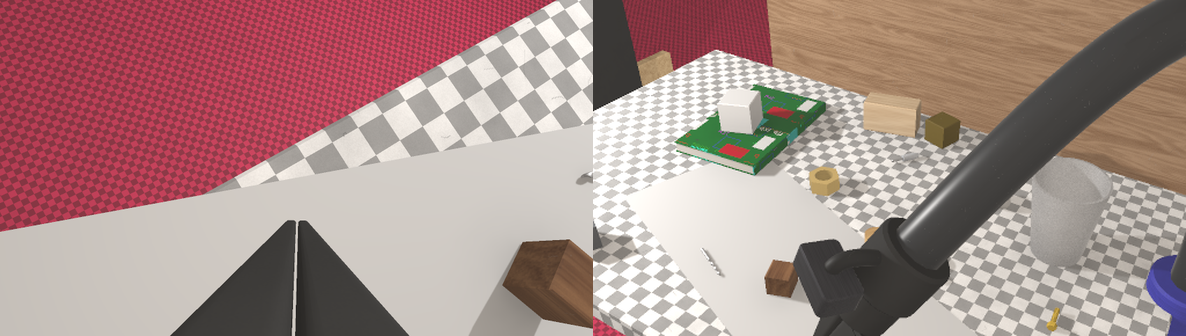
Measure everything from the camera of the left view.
the cube side relative to gripper (left/right) = right
axial distance tip to the cube = 2.2 cm
required vertical gripper shift to the cube, wrist frame = down by 4.0 cm
